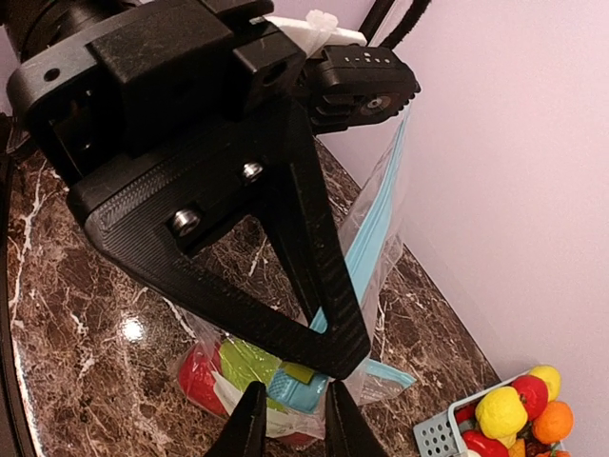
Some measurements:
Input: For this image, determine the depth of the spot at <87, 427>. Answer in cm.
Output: roughly 22.8 centimeters
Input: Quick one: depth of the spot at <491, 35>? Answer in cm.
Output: roughly 49.1 centimeters
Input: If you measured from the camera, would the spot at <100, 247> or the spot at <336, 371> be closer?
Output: the spot at <100, 247>
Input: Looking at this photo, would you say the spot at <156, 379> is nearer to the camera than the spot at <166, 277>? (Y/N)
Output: N
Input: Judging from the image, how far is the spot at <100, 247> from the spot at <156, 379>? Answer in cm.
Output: roughly 30.0 centimeters
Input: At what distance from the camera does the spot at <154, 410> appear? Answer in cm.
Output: roughly 27.4 centimeters
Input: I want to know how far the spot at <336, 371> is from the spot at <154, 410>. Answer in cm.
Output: roughly 28.1 centimeters
